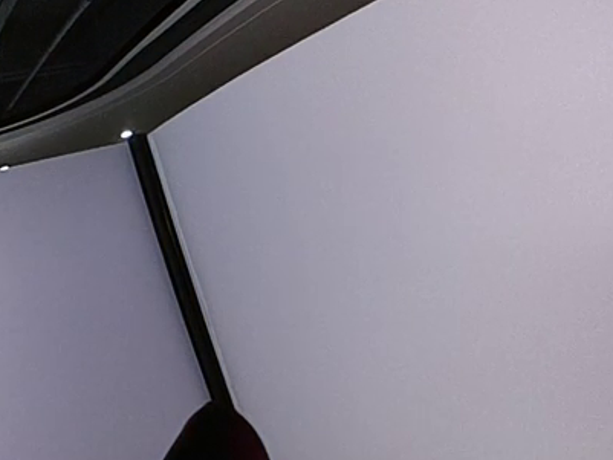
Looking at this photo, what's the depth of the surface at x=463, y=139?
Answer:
56.1 centimetres
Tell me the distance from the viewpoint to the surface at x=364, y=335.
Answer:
74.1 centimetres
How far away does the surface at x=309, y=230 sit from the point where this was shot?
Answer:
76.0 centimetres
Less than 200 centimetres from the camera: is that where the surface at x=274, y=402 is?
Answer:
yes
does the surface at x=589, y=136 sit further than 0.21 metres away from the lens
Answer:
yes
